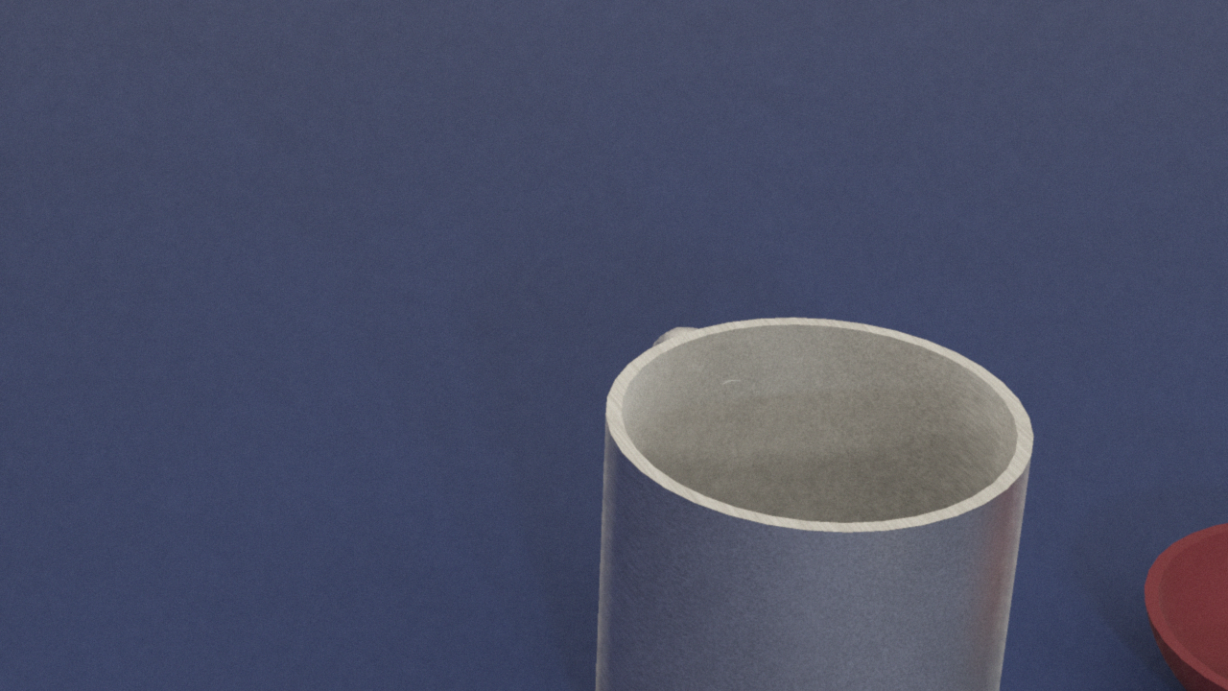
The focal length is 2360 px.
Looking at this photo, would you say the surface at x=686, y=617 is nearer to the camera than the mug at x=815, y=460?

Yes.

Checking: how far is the surface at x=1048, y=627 from the mug at x=815, y=460?

The surface at x=1048, y=627 and the mug at x=815, y=460 sit about 8.0 cm from each other.

Range to the surface at x=1048, y=627?

In this image, the depth of the surface at x=1048, y=627 is roughly 54.7 cm.

Give the depth of the surface at x=1003, y=409 relative to the camera.

The camera sees the surface at x=1003, y=409 at a depth of 46.9 cm.

What's the distance from my viewpoint to the surface at x=961, y=466?

Looking through the camera, the surface at x=961, y=466 is about 48.9 cm away.

What's the depth of the surface at x=1028, y=314 in this frame?

The estimated depth of the surface at x=1028, y=314 from the camera is 68.8 cm.

How much farther off is the surface at x=1031, y=485 than the surface at x=777, y=382?

With the surface at x=777, y=382 set to zero depth, the surface at x=1031, y=485 sits at 10.3 cm.

